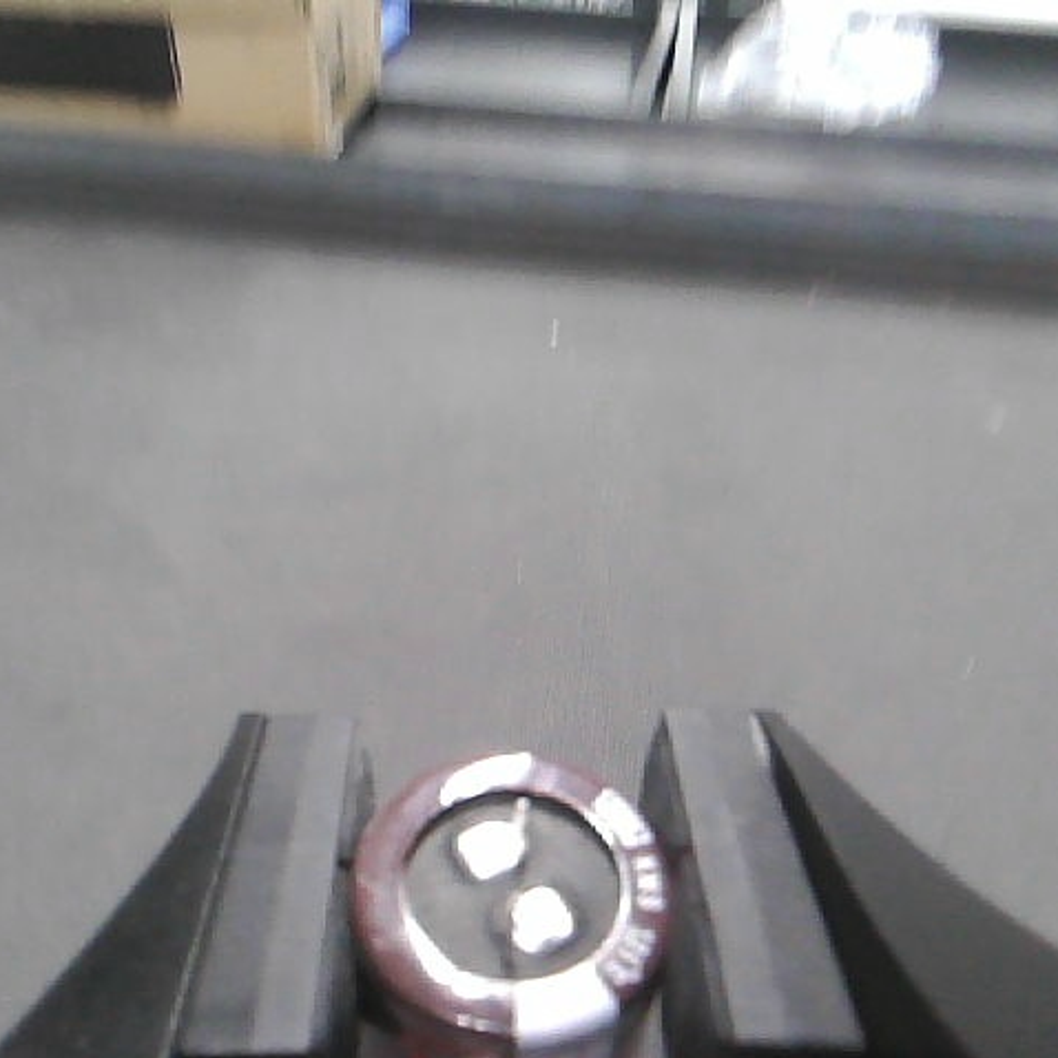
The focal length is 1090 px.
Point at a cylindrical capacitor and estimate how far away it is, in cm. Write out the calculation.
Position in the image: (510, 875)
Endpoints: (355, 907), (667, 907)
Size in pixels = 667 - 355 = 312 px
Real size ≈ 2.6 cm
Distance from the camera = focal length · real size / size in pixels = 1090 · 2.6 / 312 = 9.1 cm
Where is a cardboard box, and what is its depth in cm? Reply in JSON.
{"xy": [213, 71], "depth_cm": 85.6}
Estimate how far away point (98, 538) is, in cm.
60.7
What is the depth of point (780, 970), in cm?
7.9
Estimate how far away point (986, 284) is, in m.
0.853
